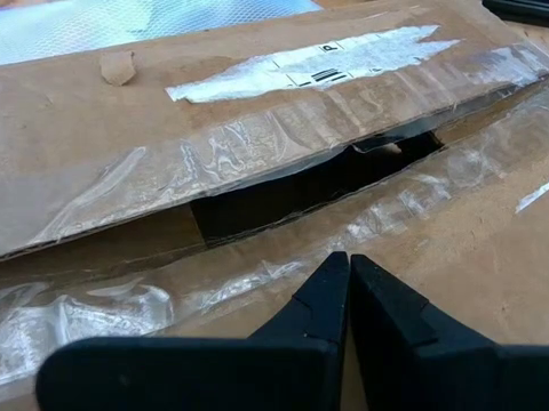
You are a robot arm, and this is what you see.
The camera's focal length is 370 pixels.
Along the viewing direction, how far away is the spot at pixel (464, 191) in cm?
12.4
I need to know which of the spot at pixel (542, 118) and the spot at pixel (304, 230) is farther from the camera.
spot at pixel (542, 118)
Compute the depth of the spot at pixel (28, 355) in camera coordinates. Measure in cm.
9.5
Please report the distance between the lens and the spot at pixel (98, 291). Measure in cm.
10.5
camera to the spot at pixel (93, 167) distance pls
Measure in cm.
11.0
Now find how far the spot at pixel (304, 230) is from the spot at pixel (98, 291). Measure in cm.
6.0
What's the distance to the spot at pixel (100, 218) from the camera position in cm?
9.9
